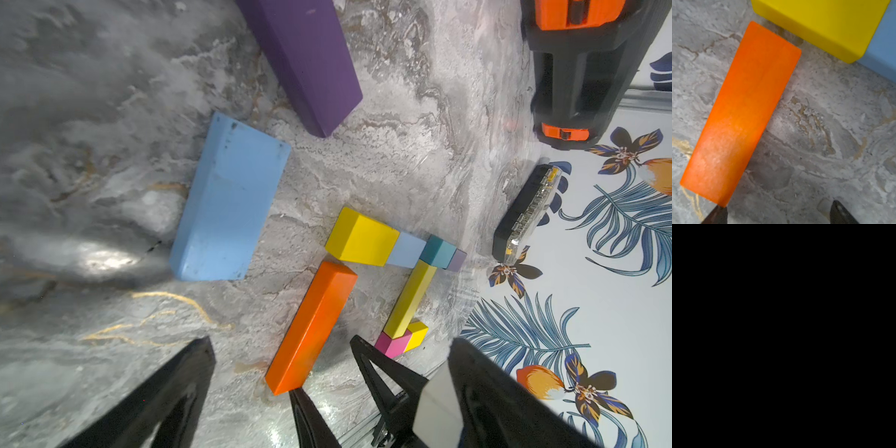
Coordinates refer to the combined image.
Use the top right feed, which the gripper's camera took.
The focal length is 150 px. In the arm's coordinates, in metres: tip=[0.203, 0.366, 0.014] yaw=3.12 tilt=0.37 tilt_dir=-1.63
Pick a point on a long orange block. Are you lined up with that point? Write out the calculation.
Long orange block: pixel (741, 112)
Spot straight below the gripper: (781, 205)
Error right in the image ≈ -0.021 m
Error up in the image ≈ 0.057 m
Image right, in the arm's axes = (cos(yaw), sin(yaw)) = (cos(3.12), sin(3.12)) = (-1.000, 0.022)
Image up, in the arm's axes = (-sin(yaw), cos(yaw)) = (-0.022, -1.000)
Move = error right * image right + error up * image up = -0.021 * (-1.000, 0.022) + 0.057 * (-0.022, -1.000) = (0.020, -0.057) m
Target = tip + move = (0.203, 0.366) + (0.020, -0.057) = (0.223, 0.309) m
Length of the move = sqrt(0.020^2 + (-0.057)^2) = 0.060 m
Lined up (within 0.02 m)? 0.060 >= 0.02, so no
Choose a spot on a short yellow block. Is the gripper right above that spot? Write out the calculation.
Short yellow block: pixel (819, 19)
Spot straight below the gripper: (781, 205)
Error right in the image ≈ 0.017 m
Error up in the image ≈ 0.097 m
Image right, in the arm's axes = (cos(yaw), sin(yaw)) = (cos(3.12), sin(3.12)) = (-1.000, 0.022)
Image up, in the arm's axes = (-sin(yaw), cos(yaw)) = (-0.022, -1.000)
Move = error right * image right + error up * image up = 0.017 * (-1.000, 0.022) + 0.097 * (-0.022, -1.000) = (-0.019, -0.097) m
Target = tip + move = (0.203, 0.366) + (-0.019, -0.097) = (0.184, 0.269) m
Length of the move = sqrt((-0.019)^2 + (-0.097)^2) = 0.099 m
Lined up (within 0.02 m)? 0.099 >= 0.02, so no
